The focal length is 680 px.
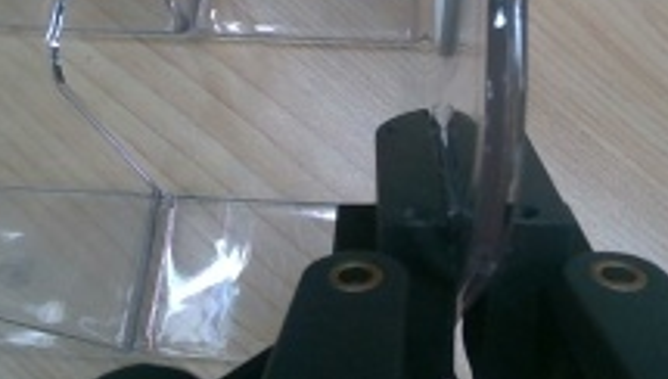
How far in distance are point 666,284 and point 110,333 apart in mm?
163

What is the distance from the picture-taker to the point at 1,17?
23.4 centimetres

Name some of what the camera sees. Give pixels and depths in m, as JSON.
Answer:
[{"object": "organizer", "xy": [7, 222], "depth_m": 0.211}]

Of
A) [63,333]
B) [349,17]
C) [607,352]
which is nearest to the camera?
[607,352]

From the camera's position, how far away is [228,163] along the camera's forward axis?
210 millimetres

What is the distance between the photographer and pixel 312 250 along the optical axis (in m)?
0.199

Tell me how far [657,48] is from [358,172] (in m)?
0.106

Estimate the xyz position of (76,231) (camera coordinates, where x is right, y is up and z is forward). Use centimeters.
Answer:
(-7.6, -1.2, 20.8)

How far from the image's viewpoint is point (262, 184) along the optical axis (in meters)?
0.207

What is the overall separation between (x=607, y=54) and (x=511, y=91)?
0.163m

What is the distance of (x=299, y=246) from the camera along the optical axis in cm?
20.0

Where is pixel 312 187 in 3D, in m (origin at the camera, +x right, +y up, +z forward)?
(-0.006, 0.001, 0.205)

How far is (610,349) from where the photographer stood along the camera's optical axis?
2.37 inches

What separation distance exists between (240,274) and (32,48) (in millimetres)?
108

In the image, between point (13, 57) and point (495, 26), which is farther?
point (13, 57)

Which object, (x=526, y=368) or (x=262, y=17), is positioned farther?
(x=262, y=17)

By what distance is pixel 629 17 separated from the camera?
0.214m

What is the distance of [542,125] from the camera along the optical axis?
20.5 centimetres
